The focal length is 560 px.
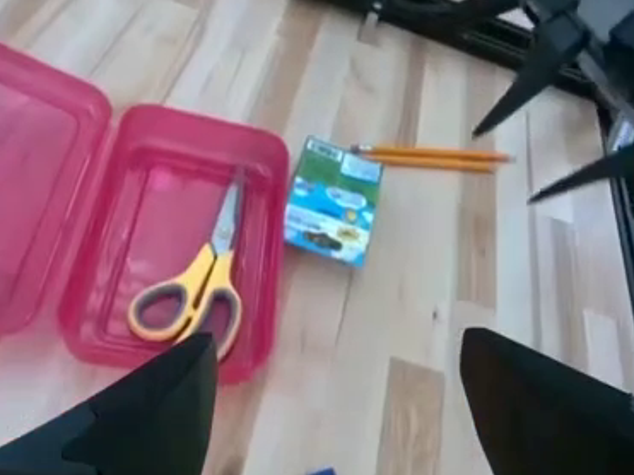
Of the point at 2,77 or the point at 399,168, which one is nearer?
the point at 2,77

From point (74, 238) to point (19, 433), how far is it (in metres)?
0.13

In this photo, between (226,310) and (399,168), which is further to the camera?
(399,168)

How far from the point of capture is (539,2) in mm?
375

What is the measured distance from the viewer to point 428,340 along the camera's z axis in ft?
1.45

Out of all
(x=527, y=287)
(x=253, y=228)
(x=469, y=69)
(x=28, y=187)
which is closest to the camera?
(x=28, y=187)

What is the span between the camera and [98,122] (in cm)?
42.5

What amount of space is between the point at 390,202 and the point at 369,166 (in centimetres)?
4.4

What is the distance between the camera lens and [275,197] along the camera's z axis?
1.505 ft

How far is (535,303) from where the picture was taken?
0.50m

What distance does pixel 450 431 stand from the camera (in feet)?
1.32

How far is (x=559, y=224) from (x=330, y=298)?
0.912 feet

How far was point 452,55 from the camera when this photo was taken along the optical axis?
27.46 inches

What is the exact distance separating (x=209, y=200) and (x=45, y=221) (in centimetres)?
12.8

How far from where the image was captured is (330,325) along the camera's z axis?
424 millimetres

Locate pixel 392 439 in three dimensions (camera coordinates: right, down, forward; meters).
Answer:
(0.052, 0.142, 0.385)

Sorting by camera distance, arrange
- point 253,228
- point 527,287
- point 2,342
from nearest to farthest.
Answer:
1. point 2,342
2. point 253,228
3. point 527,287

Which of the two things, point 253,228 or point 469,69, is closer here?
point 253,228

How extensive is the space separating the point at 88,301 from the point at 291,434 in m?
0.17

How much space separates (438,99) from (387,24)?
13.1 centimetres

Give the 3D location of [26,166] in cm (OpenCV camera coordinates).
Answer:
(-21.2, -5.2, 39.2)

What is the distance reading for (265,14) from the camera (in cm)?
63.4

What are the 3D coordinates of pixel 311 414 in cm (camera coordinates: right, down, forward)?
(-0.4, 12.2, 37.8)
